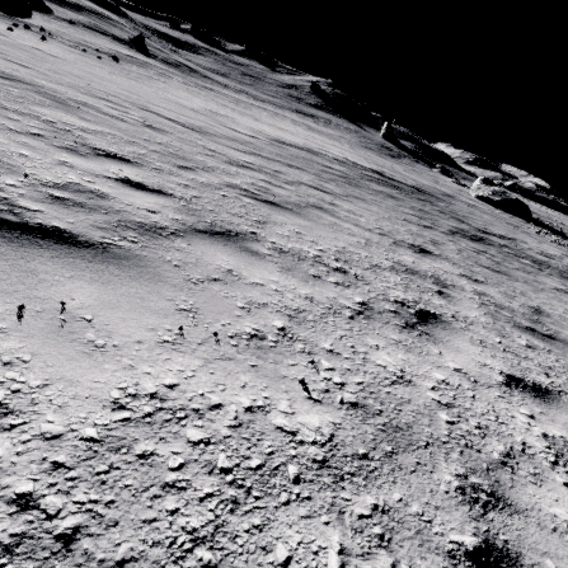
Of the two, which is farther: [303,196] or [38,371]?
[303,196]

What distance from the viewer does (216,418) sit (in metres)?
1.70

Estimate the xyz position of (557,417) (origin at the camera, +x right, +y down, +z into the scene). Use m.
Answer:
(2.03, 0.97, 3.17)

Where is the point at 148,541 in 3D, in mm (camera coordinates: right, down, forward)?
(-372, 696, 1170)

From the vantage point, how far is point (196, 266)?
9.85 feet

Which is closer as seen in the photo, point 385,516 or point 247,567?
point 247,567

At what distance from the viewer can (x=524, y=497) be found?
2074 mm

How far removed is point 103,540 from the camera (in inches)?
44.3

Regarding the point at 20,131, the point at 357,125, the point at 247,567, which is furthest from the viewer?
the point at 357,125

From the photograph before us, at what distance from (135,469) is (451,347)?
302 cm

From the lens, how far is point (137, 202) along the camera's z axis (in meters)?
3.76

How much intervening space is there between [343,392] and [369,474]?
54 cm

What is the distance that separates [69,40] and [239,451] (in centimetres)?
2913

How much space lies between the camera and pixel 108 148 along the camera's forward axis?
17.3ft

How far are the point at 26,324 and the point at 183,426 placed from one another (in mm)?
817

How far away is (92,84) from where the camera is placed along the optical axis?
435 inches

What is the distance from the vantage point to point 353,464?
1.79 metres

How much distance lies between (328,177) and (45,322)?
12274mm

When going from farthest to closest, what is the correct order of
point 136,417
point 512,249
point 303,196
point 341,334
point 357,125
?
point 357,125
point 512,249
point 303,196
point 341,334
point 136,417

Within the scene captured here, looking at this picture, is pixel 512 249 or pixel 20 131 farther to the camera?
pixel 512 249

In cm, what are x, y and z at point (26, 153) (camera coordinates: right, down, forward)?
(-247, -126, 374)

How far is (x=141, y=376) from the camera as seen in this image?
1737mm

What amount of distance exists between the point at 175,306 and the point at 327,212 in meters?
5.56
